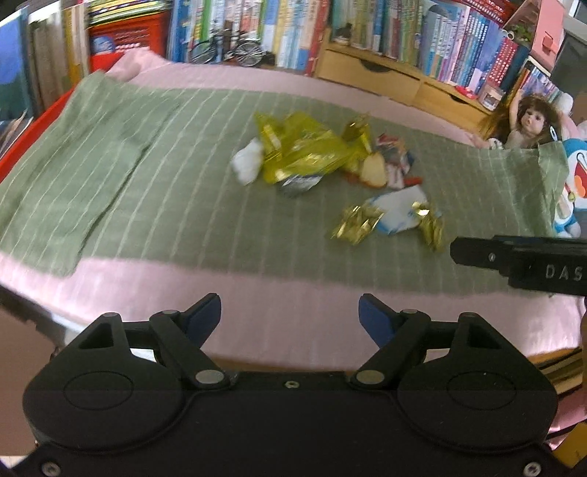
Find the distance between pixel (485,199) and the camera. about 41.3 centimetres
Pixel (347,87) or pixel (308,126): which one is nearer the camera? pixel (308,126)
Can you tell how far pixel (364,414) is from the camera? about 4.6 centimetres
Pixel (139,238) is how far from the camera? about 25.4 centimetres
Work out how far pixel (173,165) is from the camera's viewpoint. about 31.8 centimetres
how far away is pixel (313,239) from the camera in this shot about 29.5 centimetres
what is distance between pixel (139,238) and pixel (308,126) about 27.0 centimetres
